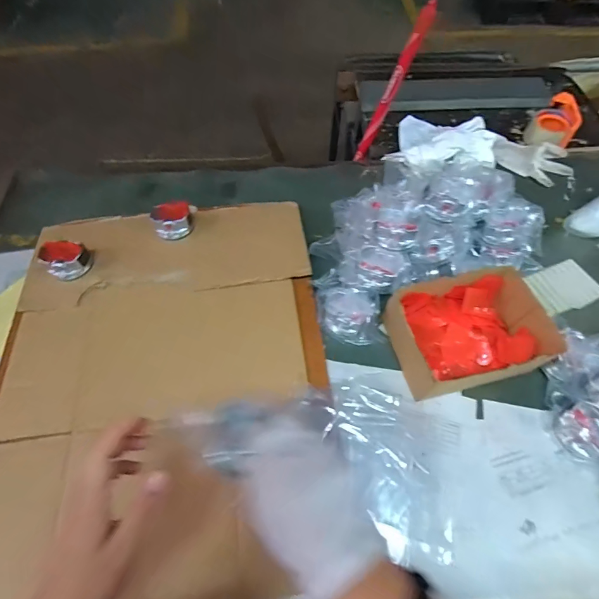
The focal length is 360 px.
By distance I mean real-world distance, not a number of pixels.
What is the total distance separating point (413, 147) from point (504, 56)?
0.762m

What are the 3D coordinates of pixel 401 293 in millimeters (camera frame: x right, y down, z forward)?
(152, -9, 540)

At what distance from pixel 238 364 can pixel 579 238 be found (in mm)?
666

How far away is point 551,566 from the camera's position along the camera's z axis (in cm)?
44.4

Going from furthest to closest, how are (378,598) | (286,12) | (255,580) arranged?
(286,12) → (255,580) → (378,598)

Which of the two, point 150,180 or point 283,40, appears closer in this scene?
point 150,180

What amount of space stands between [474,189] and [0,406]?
0.783m

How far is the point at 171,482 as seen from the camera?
0.456 m

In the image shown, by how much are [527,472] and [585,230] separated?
1.481ft

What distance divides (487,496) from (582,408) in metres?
0.175

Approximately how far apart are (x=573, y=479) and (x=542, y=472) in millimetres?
37

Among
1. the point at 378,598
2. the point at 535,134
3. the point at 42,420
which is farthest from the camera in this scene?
the point at 535,134

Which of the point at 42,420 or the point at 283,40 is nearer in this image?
the point at 42,420

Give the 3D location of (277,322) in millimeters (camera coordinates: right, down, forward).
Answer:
(-38, 39, 616)

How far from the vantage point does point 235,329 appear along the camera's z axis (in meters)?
0.579

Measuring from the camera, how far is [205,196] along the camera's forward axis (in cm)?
76.9

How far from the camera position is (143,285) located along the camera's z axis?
1.967 ft

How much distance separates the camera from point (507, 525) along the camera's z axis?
46.4cm

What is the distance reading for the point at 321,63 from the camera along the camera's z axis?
1.844 m

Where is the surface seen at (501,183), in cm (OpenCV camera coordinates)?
(32.5, -18.6, 58.5)

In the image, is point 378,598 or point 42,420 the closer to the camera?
point 378,598

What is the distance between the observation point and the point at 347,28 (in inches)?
72.58

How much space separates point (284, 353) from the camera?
0.621 m
